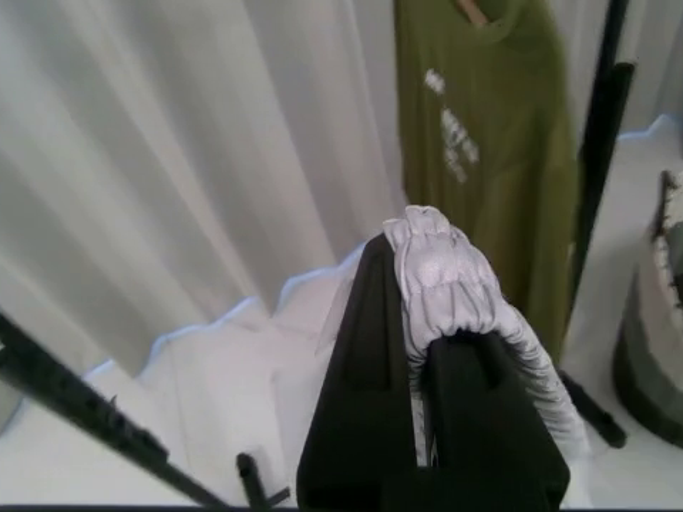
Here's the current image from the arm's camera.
[INFO] depth of the surface at (x=656, y=94): 151.9 cm
[INFO] depth at the surface at (x=604, y=152): 62.4 cm
[INFO] estimated depth of the surface at (x=309, y=319): 134.3 cm
